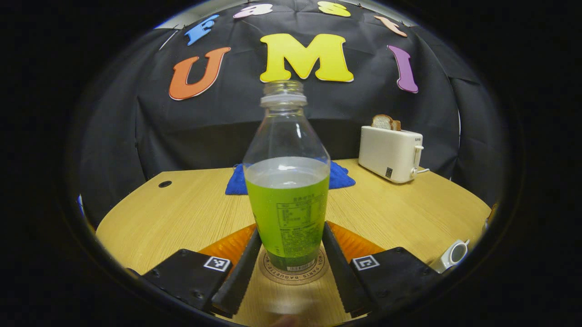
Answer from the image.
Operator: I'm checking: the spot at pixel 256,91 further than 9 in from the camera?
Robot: yes
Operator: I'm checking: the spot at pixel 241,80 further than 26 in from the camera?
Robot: no
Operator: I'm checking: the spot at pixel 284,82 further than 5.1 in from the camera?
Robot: no
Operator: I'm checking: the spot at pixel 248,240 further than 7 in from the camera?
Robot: no
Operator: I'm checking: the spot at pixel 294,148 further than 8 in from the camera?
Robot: no
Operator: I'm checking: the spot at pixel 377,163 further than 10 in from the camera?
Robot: yes
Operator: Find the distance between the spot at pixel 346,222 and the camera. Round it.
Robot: 8 in
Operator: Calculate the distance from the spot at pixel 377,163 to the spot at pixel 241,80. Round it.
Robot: 20 in
